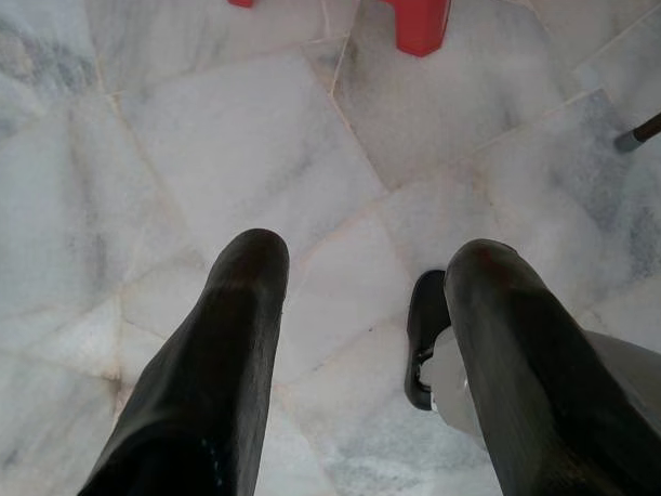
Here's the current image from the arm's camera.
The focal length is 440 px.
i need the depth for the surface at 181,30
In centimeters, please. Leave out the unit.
67.1
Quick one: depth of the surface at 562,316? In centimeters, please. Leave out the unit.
7.0
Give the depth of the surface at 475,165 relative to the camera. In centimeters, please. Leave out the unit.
62.9
